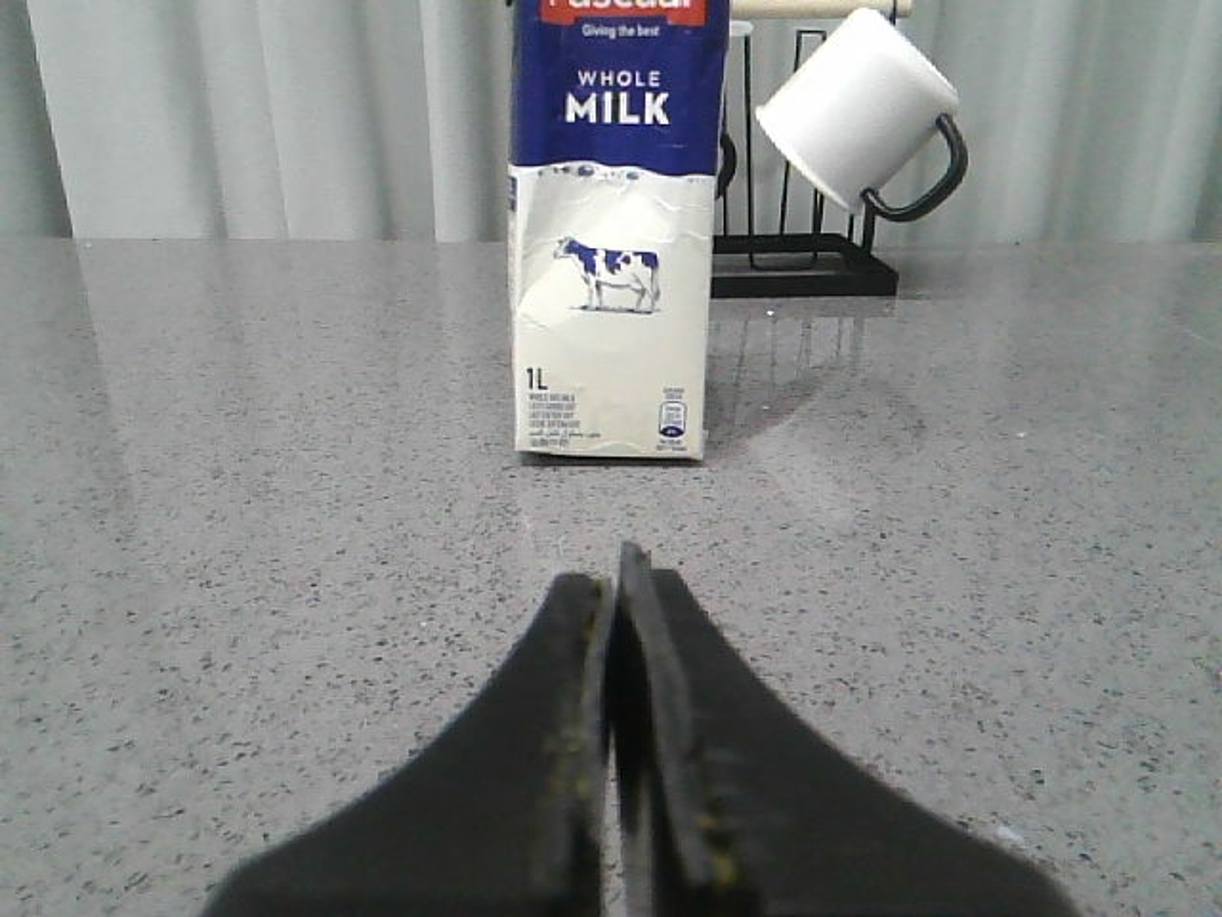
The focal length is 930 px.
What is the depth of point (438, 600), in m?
0.282
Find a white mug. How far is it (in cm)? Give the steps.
Location: (867, 100)
Opposite edges: (808, 61), (944, 197)
Size in the image = √((944 − 808)² + (197 − 61)²) = 192 px
Actual size ≈ 11.1 cm
Distance from the camera = focal length × actual size / size in the image = 930 × 11.1 / 192 = 53.8 cm
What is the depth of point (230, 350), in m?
0.507
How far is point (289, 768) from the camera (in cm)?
21.9
